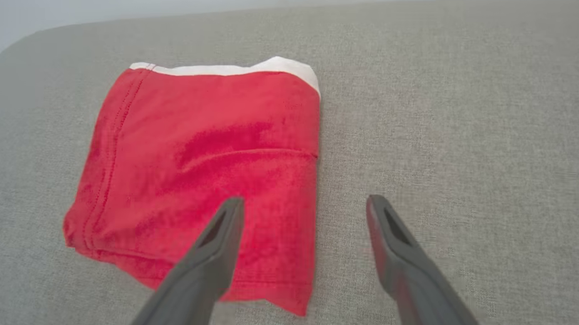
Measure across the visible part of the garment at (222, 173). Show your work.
Physical size ≈ 16.7 cm
Endpoints: (89, 148), (316, 191)
Size in pixels = √((316 − 89)² + (191 − 148)²) = 231 px
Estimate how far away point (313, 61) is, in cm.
29.4
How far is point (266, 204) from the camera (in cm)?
19.2
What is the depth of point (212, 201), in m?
0.197
